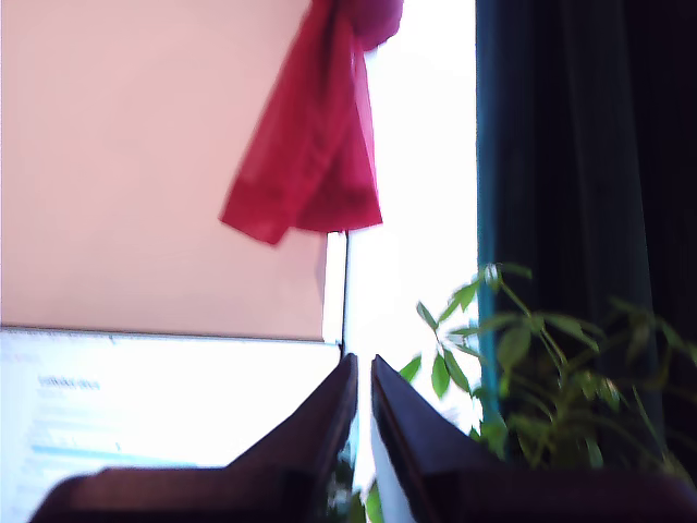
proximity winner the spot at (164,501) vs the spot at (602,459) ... the spot at (164,501)
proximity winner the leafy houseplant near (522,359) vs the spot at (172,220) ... the leafy houseplant near (522,359)
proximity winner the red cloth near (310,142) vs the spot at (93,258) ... the red cloth near (310,142)
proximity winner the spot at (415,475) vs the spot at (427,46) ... the spot at (415,475)
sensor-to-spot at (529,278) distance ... 549 mm
